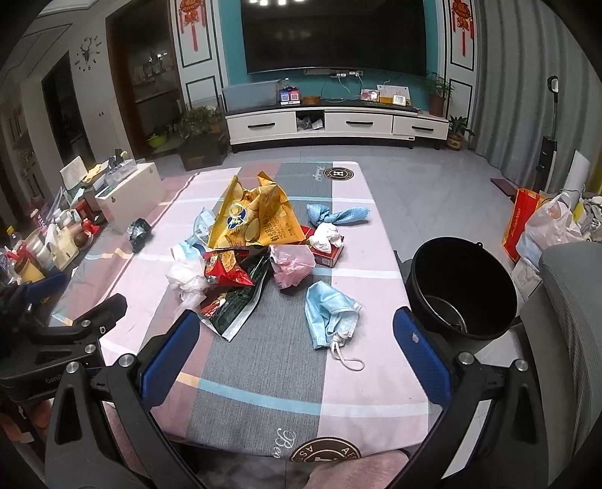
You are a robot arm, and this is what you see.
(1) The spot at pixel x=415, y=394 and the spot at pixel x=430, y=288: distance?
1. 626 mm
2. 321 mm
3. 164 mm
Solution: 2
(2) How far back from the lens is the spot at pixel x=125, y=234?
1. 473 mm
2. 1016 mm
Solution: 1
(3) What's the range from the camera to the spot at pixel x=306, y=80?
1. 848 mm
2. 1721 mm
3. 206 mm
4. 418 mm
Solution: 2
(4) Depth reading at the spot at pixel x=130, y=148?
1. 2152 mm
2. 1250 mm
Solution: 1
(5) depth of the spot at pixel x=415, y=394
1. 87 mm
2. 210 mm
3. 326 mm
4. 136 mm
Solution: 2
